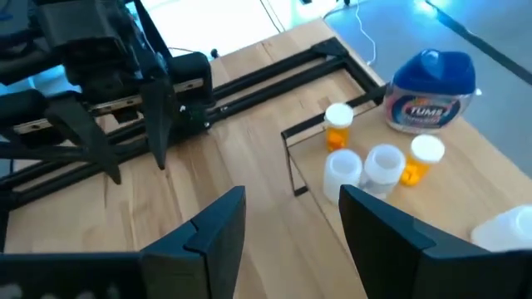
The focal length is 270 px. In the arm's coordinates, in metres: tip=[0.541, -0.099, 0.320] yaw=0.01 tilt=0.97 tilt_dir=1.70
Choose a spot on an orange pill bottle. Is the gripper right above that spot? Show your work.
Orange pill bottle: pixel (427, 148)
Where the gripper would land: (315, 292)
Gap right in the image ≈ 0.108 m
Gap up in the image ≈ 0.085 m
Image right, in the arm's axes = (cos(yaw), sin(yaw)) = (cos(0.01), sin(0.01)) = (1.000, 0.010)
Image up, in the arm's axes = (-sin(yaw), cos(yaw)) = (-0.010, 1.000)
Move = gap right × image right + gap up × image up = 0.108 × (1.000, 0.010) + 0.085 × (-0.010, 1.000) = (0.107, 0.086) m
Target = tip + move = (0.541, -0.099) + (0.107, 0.086) = (0.648, -0.013) m
Distance to move = √(0.107² + 0.086²) = 0.137 m
Lined up (within 0.02 m)? 0.137 ≥ 0.02, so no
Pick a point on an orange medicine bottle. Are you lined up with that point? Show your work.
Orange medicine bottle: pixel (338, 112)
Where the gripper would land: (315, 292)
Gap right in the image ≈ 0.039 m
Gap up in the image ≈ 0.133 m
Image right, in the arm's axes = (cos(yaw), sin(yaw)) = (cos(0.01), sin(0.01)) = (1.000, 0.010)
Image up, in the arm's axes = (-sin(yaw), cos(yaw)) = (-0.010, 1.000)
Move = gap right × image right + gap up × image up = 0.039 × (1.000, 0.010) + 0.133 × (-0.010, 1.000) = (0.038, 0.133) m
Target = tip + move = (0.541, -0.099) + (0.038, 0.133) = (0.579, 0.034) m
Distance to move = √(0.038² + 0.133²) = 0.138 m
Lined up (within 0.02 m)? 0.138 ≥ 0.02, so no
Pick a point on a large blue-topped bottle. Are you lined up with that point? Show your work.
Large blue-topped bottle: pixel (433, 87)
Where the gripper would land: (315, 292)
Gap right in the image ≈ 0.123 m
Gap up in the image ≈ 0.138 m
Image right, in the arm's axes = (cos(yaw), sin(yaw)) = (cos(0.01), sin(0.01)) = (1.000, 0.010)
Image up, in the arm's axes = (-sin(yaw), cos(yaw)) = (-0.010, 1.000)
Move = gap right × image right + gap up × image up = 0.123 × (1.000, 0.010) + 0.138 × (-0.010, 1.000) = (0.122, 0.139) m
Target = tip + move = (0.541, -0.099) + (0.122, 0.139) = (0.663, 0.040) m
Distance to move = √(0.122² + 0.139²) = 0.185 m
Lined up (within 0.02 m)? 0.185 ≥ 0.02, so no
